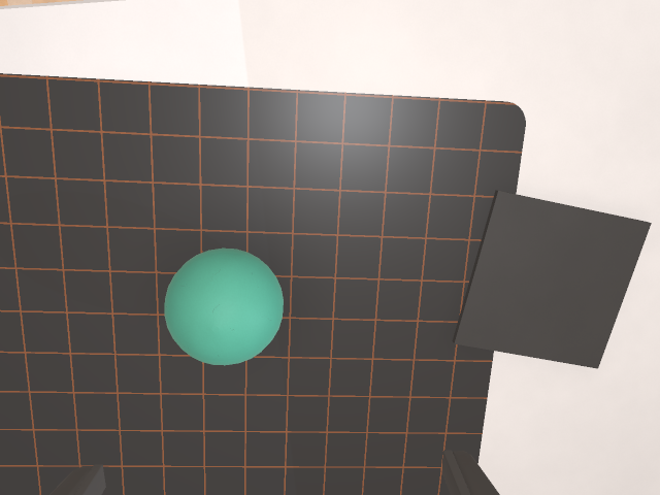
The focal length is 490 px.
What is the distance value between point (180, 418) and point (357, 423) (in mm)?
118

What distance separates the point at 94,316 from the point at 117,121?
0.394 ft

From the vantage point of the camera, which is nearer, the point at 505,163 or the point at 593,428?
the point at 505,163

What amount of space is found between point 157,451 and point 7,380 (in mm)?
105

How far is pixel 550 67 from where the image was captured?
0.28 m

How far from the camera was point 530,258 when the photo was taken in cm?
30.5

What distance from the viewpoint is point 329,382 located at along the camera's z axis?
0.32 metres

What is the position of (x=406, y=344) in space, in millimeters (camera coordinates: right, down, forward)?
(50, 64, 319)

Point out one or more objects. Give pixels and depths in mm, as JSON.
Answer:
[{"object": "tile", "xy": [549, 279], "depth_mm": 309}, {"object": "ball", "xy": [224, 306], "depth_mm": 240}]

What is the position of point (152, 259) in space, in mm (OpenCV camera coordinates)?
(-108, 7, 296)

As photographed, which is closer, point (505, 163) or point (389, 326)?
point (505, 163)

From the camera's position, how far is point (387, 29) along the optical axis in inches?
10.72

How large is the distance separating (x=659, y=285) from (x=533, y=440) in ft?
0.44

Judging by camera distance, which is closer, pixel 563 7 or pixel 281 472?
pixel 563 7

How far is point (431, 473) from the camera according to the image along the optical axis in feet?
1.13

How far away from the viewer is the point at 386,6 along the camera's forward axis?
0.27 m

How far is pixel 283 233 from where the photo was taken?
297mm

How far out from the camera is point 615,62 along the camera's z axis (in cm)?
28.4
